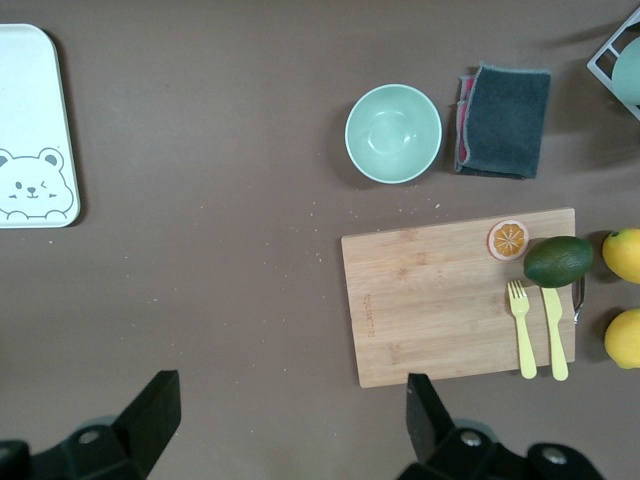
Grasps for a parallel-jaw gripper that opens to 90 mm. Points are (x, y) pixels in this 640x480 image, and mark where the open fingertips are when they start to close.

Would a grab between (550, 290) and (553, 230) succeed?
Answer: Yes

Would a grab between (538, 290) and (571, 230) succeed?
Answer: Yes

